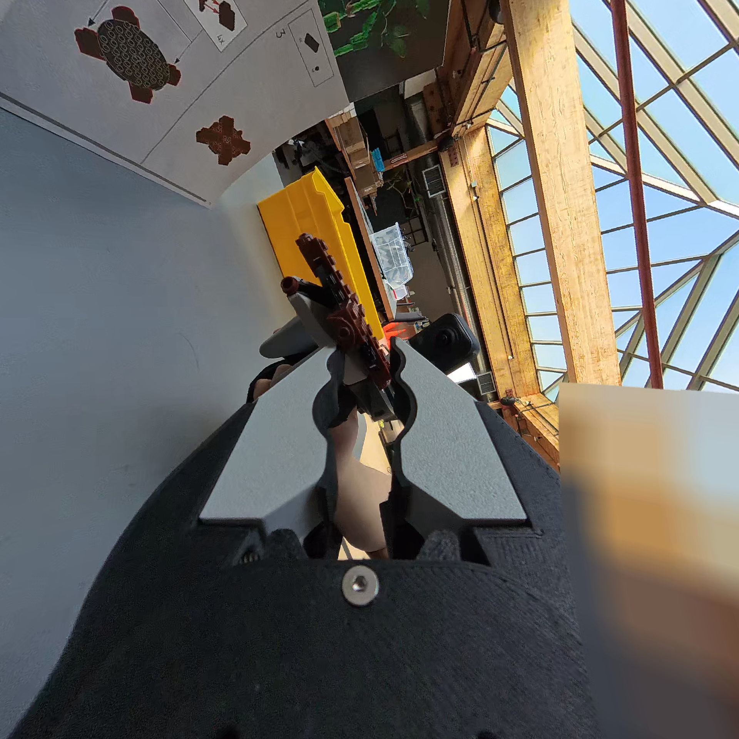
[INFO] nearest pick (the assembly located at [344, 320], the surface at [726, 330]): The assembly located at [344, 320]
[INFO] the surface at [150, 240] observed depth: 23.3 cm
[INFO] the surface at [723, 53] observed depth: 350.3 cm
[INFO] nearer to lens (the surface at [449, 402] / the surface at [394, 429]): The surface at [449, 402]
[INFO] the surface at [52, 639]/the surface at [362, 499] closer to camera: The surface at [52, 639]
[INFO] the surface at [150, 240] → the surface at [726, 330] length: 724.5 cm
